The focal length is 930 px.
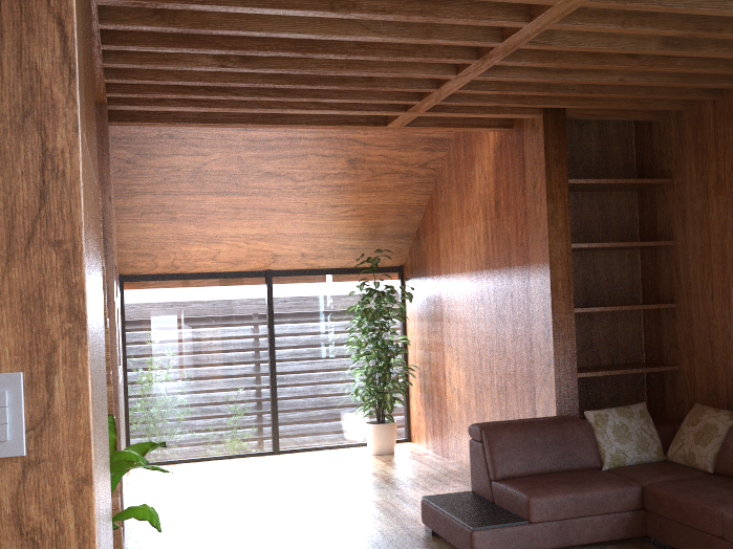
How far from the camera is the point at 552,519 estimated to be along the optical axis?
4.34 meters

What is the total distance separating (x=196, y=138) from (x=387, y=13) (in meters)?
3.26

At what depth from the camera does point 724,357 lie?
16.7 ft

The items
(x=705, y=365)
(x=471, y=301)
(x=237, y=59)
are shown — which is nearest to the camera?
(x=237, y=59)

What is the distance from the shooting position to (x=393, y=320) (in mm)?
8206

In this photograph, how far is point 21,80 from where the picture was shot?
1458 millimetres

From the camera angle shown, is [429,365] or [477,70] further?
[429,365]

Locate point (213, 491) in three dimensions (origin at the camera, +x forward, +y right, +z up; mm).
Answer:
(6428, -1042, -1489)

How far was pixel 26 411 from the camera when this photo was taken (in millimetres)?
1440

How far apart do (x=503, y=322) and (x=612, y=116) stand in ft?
4.85

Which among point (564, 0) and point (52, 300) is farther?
point (564, 0)

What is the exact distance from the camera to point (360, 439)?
8092mm

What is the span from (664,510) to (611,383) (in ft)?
5.33

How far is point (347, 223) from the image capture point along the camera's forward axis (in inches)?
297

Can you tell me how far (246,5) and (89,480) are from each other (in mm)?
2212

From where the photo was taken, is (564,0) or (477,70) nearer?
(564,0)

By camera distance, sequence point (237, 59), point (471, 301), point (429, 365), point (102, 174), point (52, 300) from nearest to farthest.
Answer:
1. point (52, 300)
2. point (237, 59)
3. point (102, 174)
4. point (471, 301)
5. point (429, 365)

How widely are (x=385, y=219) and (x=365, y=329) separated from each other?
2.99 ft

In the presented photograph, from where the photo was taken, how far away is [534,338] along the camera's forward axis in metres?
5.55

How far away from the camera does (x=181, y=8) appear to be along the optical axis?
3281 millimetres

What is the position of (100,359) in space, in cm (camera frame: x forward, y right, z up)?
(198, -55, -18)

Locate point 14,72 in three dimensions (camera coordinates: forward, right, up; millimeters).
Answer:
(1456, -532, 305)

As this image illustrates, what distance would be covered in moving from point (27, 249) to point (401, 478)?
534 cm
